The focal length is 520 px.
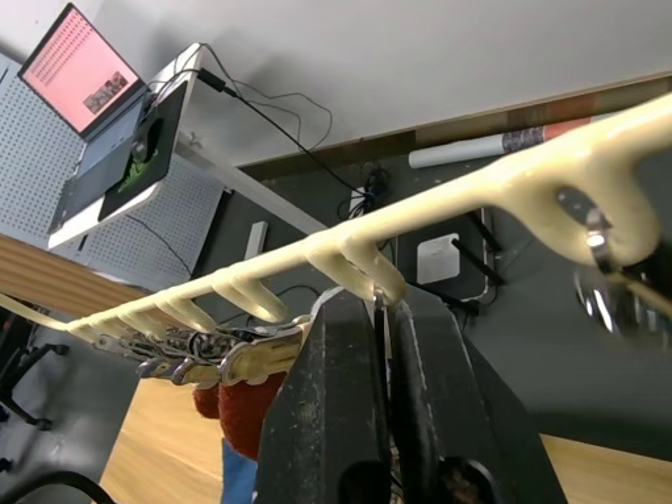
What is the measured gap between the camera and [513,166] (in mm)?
65

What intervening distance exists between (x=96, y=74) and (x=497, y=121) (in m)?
0.969

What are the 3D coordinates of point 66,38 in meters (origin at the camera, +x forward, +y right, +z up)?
(1.174, -0.628, 0.496)

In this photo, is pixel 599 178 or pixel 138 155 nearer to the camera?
pixel 599 178

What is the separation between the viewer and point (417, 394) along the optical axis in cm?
6.7

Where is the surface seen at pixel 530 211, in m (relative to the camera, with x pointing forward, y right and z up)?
(0.066, 0.025, 0.005)

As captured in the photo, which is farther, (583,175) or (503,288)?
(503,288)

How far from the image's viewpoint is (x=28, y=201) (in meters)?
1.507

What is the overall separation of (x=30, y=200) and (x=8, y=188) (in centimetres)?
6.6

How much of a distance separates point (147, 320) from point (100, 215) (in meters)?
1.096

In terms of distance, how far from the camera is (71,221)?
123.1 centimetres

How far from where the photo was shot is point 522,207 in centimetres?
6.6

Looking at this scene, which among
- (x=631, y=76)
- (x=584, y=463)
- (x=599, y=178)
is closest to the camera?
(x=599, y=178)

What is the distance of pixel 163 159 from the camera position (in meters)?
0.982

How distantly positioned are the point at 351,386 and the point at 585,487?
0.926 feet

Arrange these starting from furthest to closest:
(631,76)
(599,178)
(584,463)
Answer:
1. (631,76)
2. (584,463)
3. (599,178)

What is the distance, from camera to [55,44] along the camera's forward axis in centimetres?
119.1

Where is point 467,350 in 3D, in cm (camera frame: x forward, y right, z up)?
(7.3, 1.9, -1.4)

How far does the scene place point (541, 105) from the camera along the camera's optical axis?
3.699ft

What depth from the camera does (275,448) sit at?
0.062 meters

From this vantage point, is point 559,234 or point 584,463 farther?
point 584,463

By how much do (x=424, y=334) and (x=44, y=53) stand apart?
1440mm

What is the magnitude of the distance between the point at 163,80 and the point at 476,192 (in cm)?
123.2
